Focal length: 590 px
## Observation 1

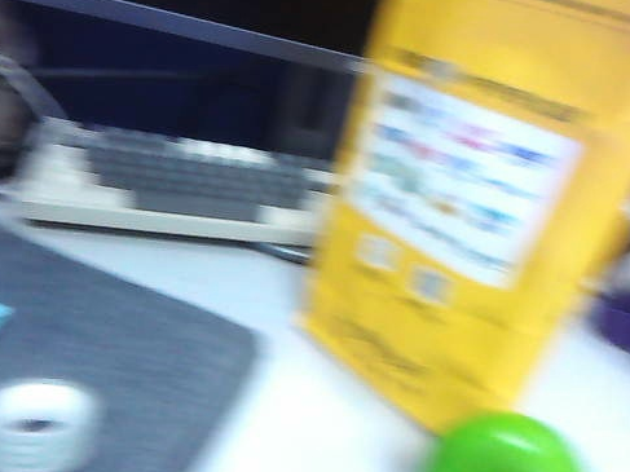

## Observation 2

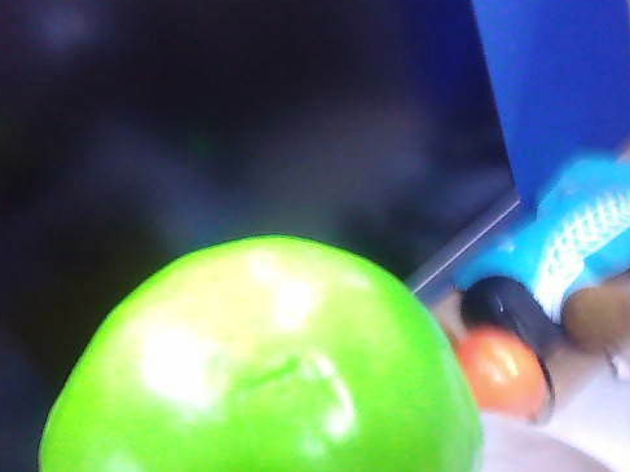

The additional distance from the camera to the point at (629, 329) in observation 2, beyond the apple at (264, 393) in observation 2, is 397 millimetres.
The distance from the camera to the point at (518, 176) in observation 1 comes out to 302 millimetres.
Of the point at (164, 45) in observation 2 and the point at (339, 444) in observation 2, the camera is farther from the point at (164, 45) in observation 2.
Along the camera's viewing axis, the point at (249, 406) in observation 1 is 358 millimetres out.
